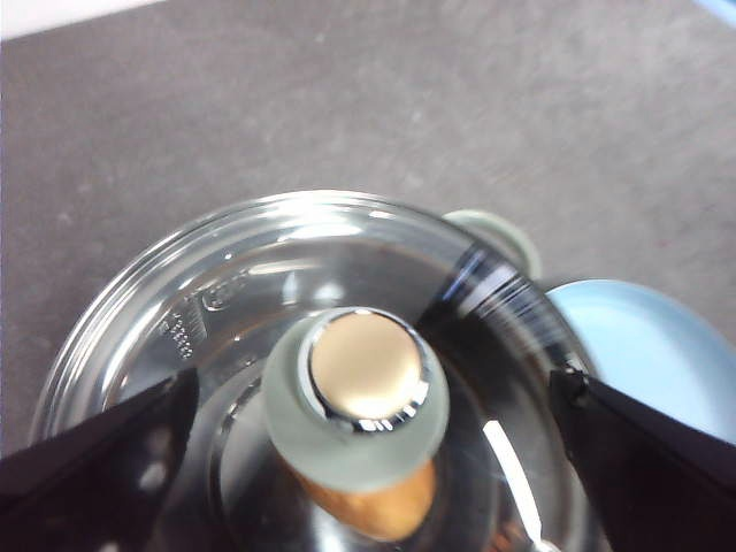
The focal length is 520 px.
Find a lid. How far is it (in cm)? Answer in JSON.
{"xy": [208, 301], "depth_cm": 26.6}
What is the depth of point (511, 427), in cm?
27.7
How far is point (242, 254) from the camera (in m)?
0.267
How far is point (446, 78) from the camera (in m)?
0.581
